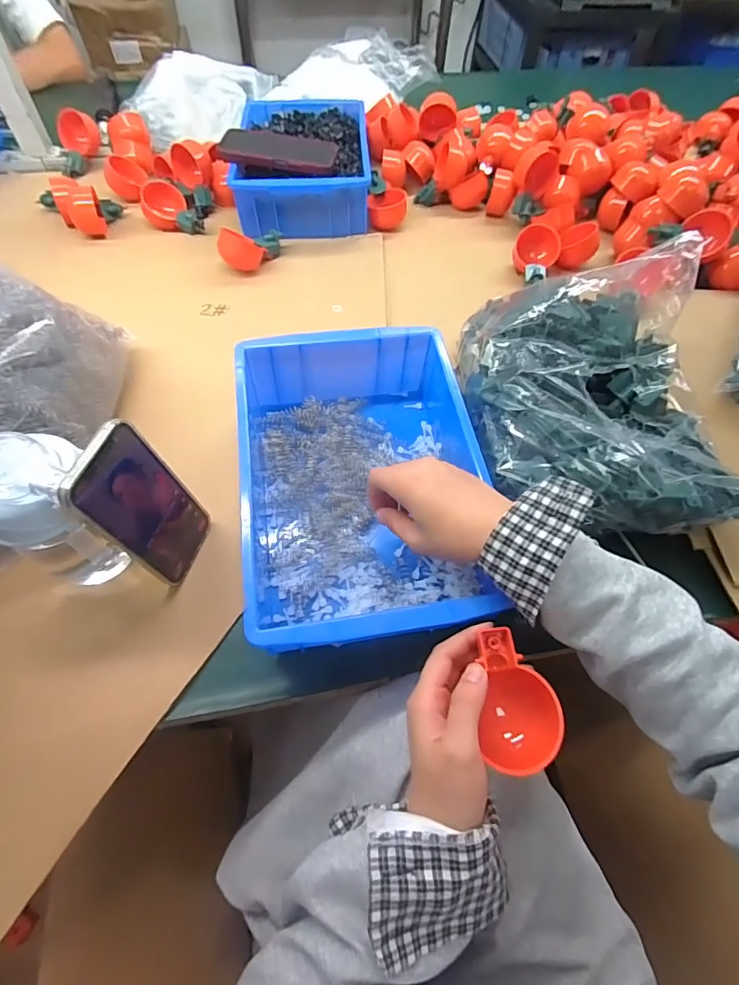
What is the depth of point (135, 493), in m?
0.369
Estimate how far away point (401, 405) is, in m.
0.384
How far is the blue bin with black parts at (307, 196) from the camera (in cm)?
76.6
